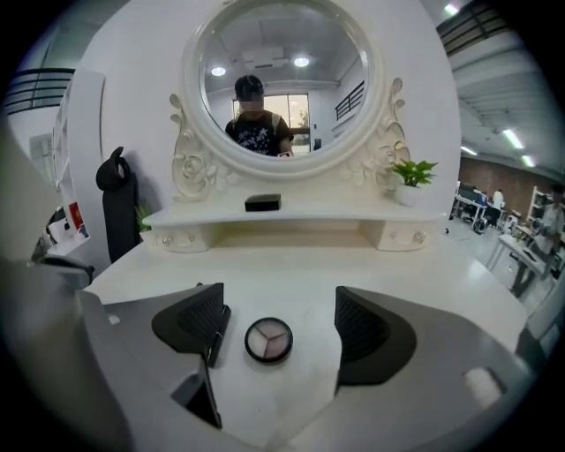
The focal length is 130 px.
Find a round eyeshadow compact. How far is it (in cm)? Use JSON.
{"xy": [268, 339], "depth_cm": 10.8}
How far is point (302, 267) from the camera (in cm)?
22.8
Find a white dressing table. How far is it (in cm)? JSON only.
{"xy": [292, 265], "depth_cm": 23.6}
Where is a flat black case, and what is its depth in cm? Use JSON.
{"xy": [262, 202], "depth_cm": 23.3}
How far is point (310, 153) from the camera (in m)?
0.28
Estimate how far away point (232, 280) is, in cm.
20.7
